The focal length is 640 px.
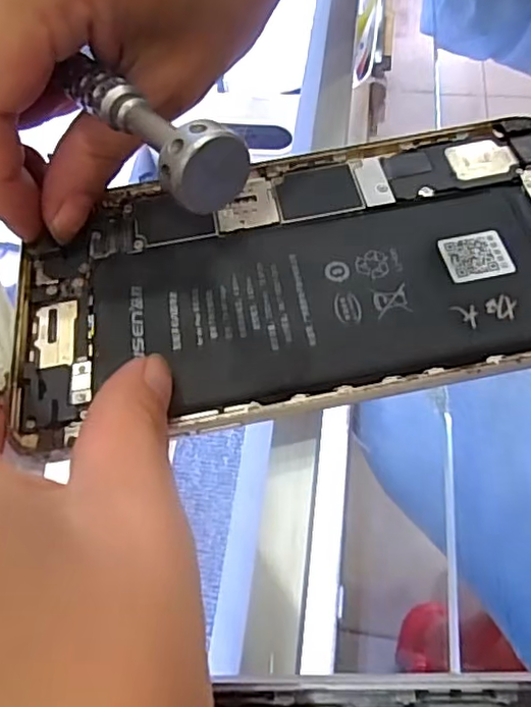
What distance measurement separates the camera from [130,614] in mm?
84

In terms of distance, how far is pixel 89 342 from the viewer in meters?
0.163

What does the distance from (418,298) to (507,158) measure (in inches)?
2.25

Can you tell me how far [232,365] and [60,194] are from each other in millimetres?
64

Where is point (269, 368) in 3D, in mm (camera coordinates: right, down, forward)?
(1, 2, 153)

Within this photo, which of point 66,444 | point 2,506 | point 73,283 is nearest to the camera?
point 2,506

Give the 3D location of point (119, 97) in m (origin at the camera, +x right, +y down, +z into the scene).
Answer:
(-0.034, -0.061, 0.140)

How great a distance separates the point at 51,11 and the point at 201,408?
0.094 metres

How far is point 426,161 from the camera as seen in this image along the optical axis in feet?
0.589

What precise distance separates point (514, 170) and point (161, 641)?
0.497 ft

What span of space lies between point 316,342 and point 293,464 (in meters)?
0.029

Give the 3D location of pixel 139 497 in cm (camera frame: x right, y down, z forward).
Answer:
(-1.9, 2.0, 10.3)

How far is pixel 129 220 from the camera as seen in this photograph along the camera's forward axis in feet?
0.585

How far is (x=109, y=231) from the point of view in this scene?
0.582 feet

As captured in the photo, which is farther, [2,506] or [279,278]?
[279,278]

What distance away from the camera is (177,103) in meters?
0.162

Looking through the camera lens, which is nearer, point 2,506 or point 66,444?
point 2,506

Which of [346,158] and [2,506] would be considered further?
[346,158]

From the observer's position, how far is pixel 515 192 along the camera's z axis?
0.171 meters

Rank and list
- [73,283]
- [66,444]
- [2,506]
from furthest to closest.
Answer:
[73,283], [66,444], [2,506]

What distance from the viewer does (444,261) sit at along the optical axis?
163 mm

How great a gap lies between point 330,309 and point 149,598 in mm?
88

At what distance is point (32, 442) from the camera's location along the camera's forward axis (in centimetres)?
14.8
